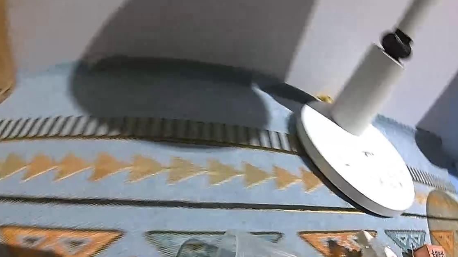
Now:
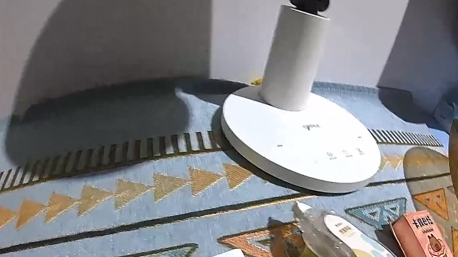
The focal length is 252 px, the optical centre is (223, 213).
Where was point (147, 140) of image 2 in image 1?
[233, 126]
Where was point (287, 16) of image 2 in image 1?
[375, 55]
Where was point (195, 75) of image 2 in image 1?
[270, 75]
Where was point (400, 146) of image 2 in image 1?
[426, 186]
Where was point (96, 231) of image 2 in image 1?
[190, 203]
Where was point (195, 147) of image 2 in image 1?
[276, 146]
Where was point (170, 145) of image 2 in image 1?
[254, 137]
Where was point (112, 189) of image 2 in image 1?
[202, 165]
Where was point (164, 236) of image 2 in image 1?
[255, 220]
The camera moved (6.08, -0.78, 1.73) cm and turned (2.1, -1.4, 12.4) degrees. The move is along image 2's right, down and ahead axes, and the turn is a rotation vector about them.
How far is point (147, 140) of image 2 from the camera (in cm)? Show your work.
Match in image 1: (233, 126)
Lens distortion: too large to triangulate
Depth by eye ≈ 19.8 cm
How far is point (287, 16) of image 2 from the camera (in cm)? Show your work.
Match in image 1: (375, 55)
Lens distortion: too large to triangulate
Depth by eye ≈ 15.6 cm
